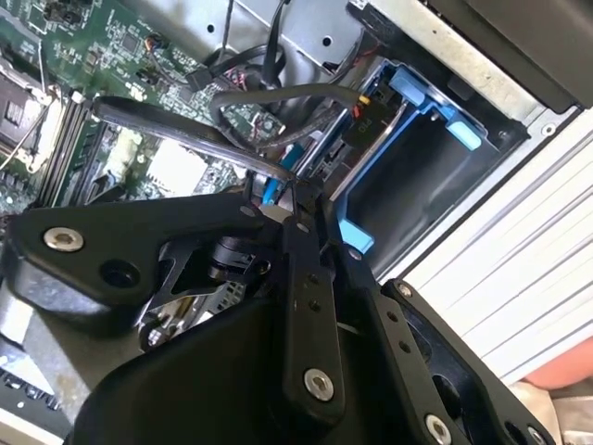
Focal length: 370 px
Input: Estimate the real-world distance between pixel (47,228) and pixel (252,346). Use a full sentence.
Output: The real-world distance between pixel (47,228) and pixel (252,346) is approximately 4.6 cm.
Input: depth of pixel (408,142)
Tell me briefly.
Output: Pixel (408,142) has a depth from the camera of 29.5 cm.
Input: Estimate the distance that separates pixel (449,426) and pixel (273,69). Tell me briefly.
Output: Straight-line distance, pixel (449,426) to pixel (273,69): 21.1 cm.
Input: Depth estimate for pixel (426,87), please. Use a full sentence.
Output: As far as I can tell, pixel (426,87) is 16.2 cm from the camera.
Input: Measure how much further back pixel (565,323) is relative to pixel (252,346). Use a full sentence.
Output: From the viewpoint, pixel (565,323) is farther than pixel (252,346) by approximately 30.2 cm.
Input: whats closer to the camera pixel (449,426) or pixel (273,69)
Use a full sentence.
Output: From the camera's viewpoint, the closer of pixel (449,426) and pixel (273,69) is pixel (449,426).
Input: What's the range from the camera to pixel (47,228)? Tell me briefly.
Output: In camera coordinates, pixel (47,228) has a depth of 6.9 cm.
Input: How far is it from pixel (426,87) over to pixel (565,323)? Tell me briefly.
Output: The estimated distance from pixel (565,323) to pixel (426,87) is 34.9 cm.
